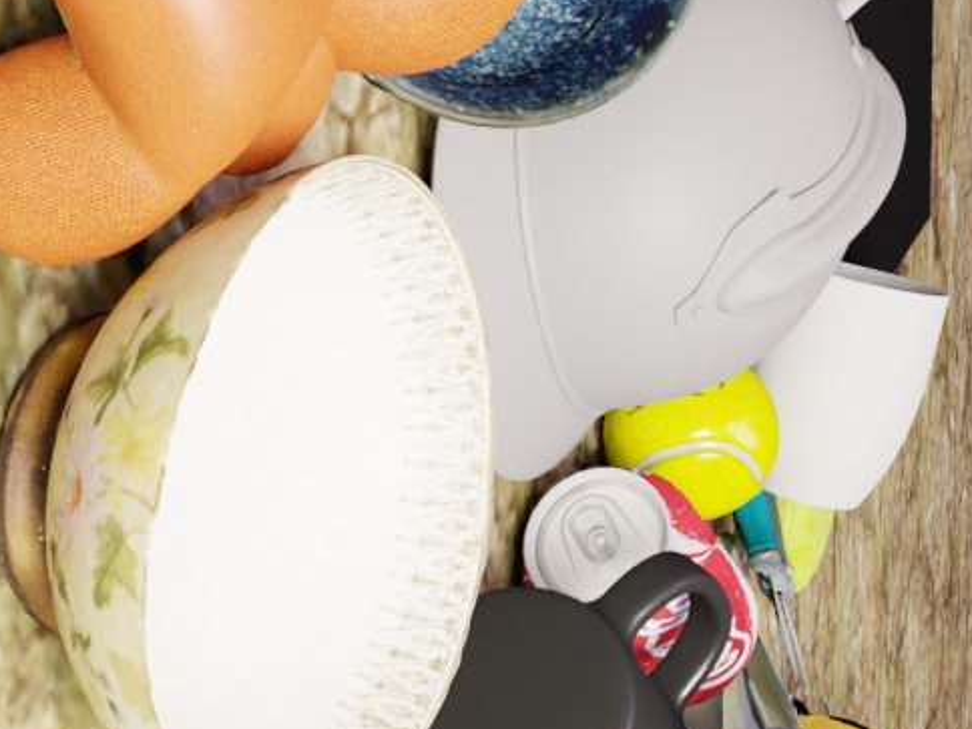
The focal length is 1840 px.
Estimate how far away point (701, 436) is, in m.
0.653
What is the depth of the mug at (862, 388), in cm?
74.1
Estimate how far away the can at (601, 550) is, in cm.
64.8
